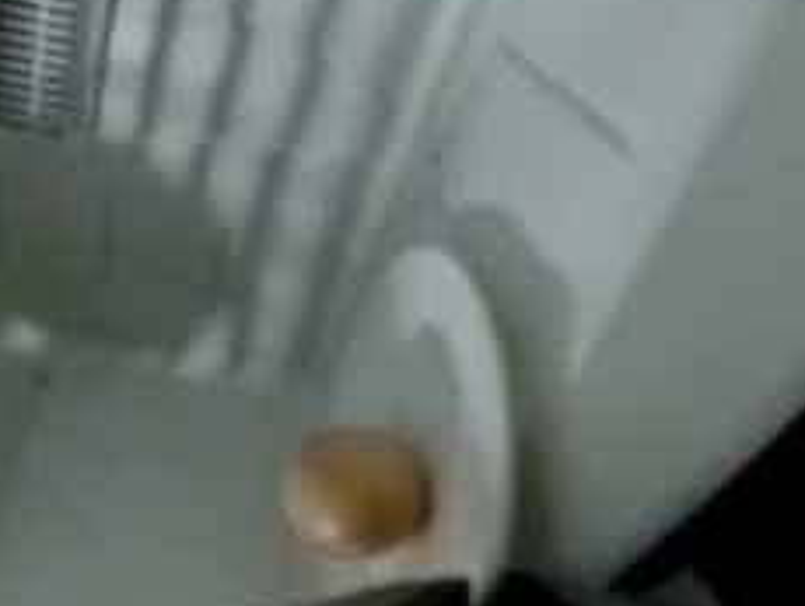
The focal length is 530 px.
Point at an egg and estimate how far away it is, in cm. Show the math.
Position in the image: (358, 488)
Edges: (357, 429), (357, 558)
Size in the image = 558 − 429 = 129 px
Actual size ≈ 4.1 cm
Depth = focal length × actual size / size in the image = 530 × 4.1 / 129 = 16.8 cm
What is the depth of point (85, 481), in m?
0.214
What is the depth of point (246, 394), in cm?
29.7
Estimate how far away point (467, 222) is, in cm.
17.8
